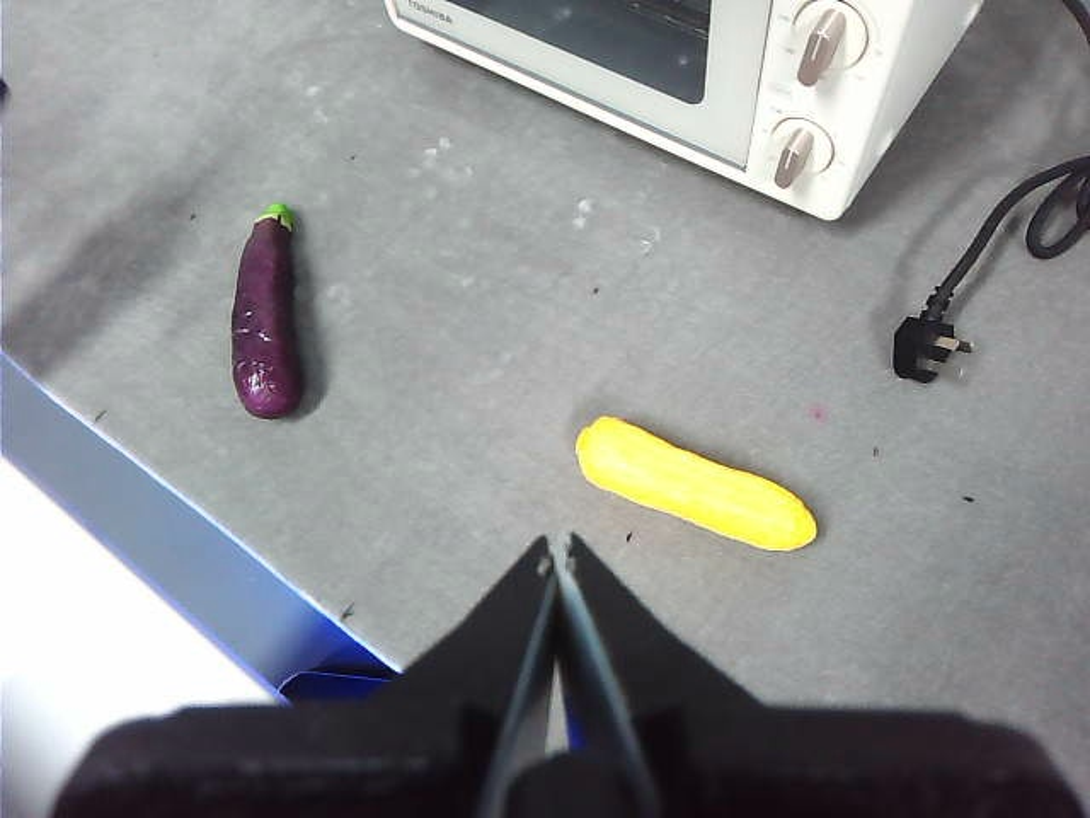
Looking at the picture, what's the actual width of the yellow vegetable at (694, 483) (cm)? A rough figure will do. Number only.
3
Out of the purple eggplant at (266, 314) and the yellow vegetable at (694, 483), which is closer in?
yellow vegetable
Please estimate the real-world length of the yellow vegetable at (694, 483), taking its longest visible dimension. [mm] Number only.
135
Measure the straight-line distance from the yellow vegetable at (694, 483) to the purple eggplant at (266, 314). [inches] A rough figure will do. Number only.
11
